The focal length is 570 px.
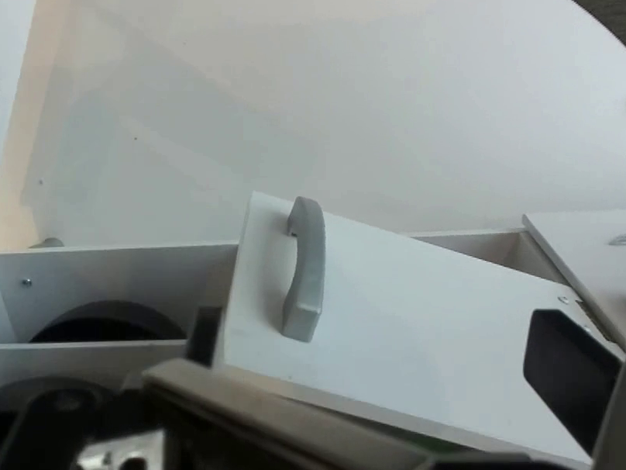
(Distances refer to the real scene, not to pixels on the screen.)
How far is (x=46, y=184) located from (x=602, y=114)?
1.735 feet

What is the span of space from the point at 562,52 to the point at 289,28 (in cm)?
23.6

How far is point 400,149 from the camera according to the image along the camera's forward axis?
1.756ft

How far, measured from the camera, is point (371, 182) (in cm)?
54.6

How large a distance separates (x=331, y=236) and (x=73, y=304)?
30.8cm

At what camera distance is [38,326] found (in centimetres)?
54.3

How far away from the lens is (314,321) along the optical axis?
9.61 inches

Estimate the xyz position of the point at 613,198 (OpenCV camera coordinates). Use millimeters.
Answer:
(283, -34, 561)

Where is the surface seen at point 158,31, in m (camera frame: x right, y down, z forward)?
(-0.135, -0.177, 0.491)

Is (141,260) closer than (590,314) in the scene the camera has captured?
No

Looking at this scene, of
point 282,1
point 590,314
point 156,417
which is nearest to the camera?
point 156,417

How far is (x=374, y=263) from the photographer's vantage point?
0.343m

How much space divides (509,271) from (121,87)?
36.6 centimetres

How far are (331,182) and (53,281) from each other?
0.280 meters

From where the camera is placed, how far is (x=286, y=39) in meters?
0.497

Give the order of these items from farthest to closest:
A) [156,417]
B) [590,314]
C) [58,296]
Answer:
1. [58,296]
2. [590,314]
3. [156,417]

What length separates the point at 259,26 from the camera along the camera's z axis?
0.492 meters

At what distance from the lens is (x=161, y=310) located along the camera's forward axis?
533 mm

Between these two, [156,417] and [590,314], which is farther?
[590,314]

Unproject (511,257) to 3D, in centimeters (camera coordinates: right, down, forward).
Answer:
(17.3, 2.0, 51.2)

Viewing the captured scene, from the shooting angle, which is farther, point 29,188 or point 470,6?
point 29,188

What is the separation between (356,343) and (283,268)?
0.198 ft

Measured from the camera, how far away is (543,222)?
49.3 centimetres
